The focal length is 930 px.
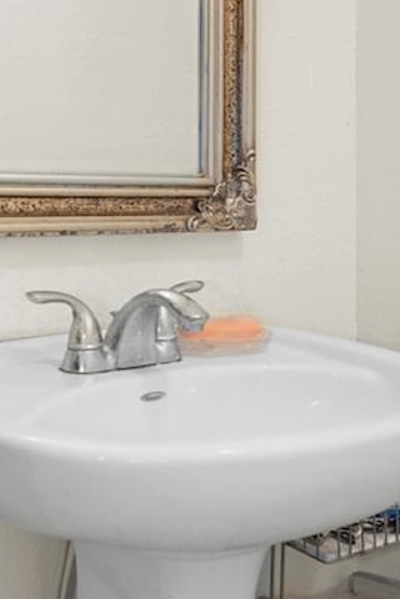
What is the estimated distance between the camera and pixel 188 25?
125 cm

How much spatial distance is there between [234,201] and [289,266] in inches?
6.3

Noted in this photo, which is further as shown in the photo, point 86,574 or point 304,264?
point 304,264

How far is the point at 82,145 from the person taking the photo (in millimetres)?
1178

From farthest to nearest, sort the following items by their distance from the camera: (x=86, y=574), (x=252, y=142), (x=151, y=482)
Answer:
(x=252, y=142) > (x=86, y=574) > (x=151, y=482)

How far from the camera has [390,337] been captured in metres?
1.45

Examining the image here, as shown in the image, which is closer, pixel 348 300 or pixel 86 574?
pixel 86 574

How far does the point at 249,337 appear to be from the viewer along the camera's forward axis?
47.3 inches

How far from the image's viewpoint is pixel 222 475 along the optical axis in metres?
0.77

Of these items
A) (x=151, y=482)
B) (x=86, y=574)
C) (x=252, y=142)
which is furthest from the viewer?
(x=252, y=142)

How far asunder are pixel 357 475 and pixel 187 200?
546mm

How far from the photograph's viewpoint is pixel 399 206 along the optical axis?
140 cm

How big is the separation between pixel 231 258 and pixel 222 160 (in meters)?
0.15

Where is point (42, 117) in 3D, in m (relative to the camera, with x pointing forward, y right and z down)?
(1.14, -0.19, -0.23)

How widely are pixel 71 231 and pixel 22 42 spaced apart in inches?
9.5

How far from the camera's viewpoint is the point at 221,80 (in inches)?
50.0

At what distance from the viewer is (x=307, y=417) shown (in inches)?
43.4

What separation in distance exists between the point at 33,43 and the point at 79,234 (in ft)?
0.80

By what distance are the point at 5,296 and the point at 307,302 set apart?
0.49 metres

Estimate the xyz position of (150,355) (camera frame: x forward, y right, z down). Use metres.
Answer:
(1.10, -0.06, 0.06)

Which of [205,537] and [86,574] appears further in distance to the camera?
[86,574]

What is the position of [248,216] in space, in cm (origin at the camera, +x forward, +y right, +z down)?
(132, 7, -12)

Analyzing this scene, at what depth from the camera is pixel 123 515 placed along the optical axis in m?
0.79
